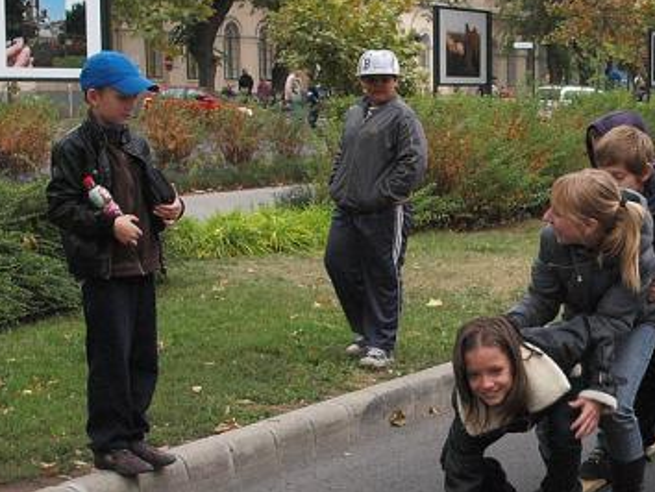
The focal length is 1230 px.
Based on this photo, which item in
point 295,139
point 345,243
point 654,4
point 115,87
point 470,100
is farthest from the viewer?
point 654,4

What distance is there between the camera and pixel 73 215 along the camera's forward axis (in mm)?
4730

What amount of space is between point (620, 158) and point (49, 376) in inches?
136

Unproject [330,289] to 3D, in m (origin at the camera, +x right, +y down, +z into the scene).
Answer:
(0.02, 0.35, 9.79)

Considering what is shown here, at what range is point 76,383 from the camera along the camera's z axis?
6552 mm

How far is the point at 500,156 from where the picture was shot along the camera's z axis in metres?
13.9

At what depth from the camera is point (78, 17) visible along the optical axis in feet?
32.2

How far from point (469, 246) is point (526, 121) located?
3.27m

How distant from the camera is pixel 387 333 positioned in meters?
7.20

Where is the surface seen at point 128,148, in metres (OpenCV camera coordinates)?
(-0.81, -0.40, 4.99)

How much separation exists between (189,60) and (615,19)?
75.6ft

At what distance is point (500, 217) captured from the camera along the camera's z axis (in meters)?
14.4

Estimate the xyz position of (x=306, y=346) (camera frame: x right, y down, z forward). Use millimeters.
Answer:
(-131, 616, 7531)

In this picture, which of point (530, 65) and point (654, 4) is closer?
point (654, 4)

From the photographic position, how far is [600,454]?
549cm

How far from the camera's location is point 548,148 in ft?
49.2

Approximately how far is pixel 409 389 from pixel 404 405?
10 centimetres

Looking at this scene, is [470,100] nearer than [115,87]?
No

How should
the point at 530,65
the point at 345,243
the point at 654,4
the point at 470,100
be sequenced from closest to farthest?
the point at 345,243
the point at 470,100
the point at 654,4
the point at 530,65

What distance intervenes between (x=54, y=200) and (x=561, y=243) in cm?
193

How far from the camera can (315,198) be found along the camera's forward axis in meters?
14.2

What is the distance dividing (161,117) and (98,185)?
13.4 meters

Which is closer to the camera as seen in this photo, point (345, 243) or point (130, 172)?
point (130, 172)
